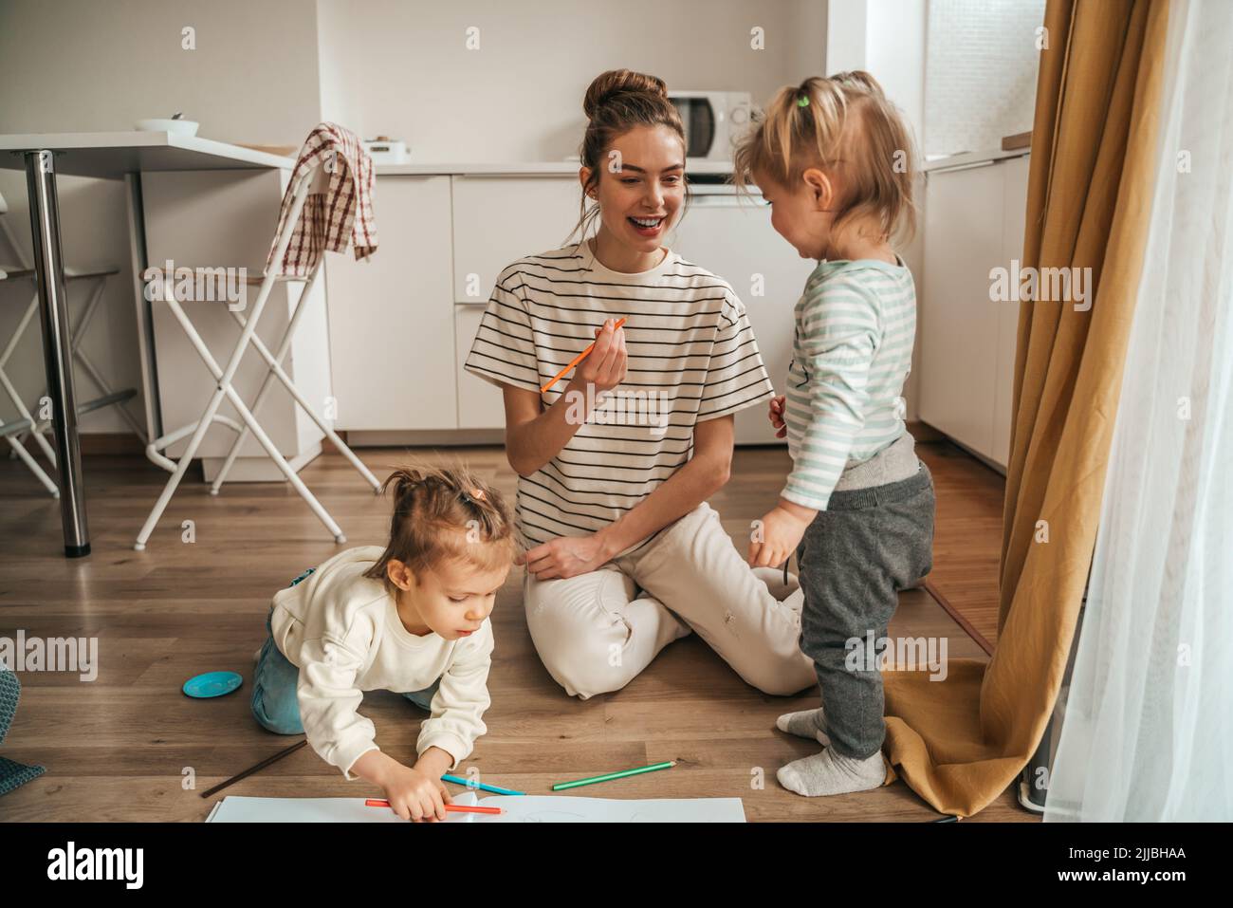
Which of the checkered kitchen towel at (331, 206) and the orange marker at (447, 807) is the camera farther from?
Answer:
checkered kitchen towel
How far off is the white sock at (833, 773) from the green marker at (615, 775) in meters? Leave out the unit.
Answer:
0.25
Judge whether the white sock at (833, 773) lies more than 0.9 m away from the camera. (Y/N)
Answer:
Y
